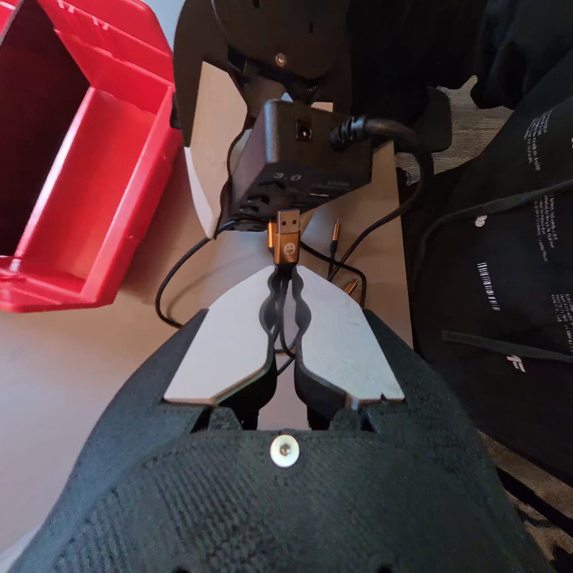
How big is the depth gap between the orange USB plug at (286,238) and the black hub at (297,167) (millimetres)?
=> Around 45 mm
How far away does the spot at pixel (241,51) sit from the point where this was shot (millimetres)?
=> Around 122 mm
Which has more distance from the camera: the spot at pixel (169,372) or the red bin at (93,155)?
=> The red bin at (93,155)
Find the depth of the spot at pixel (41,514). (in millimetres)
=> Around 235 mm
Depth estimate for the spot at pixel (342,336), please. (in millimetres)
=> Around 83 mm
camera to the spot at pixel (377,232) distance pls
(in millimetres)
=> Around 297 mm
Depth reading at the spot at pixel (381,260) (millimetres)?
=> Around 299 mm
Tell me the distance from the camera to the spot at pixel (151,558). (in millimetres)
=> Around 37 mm
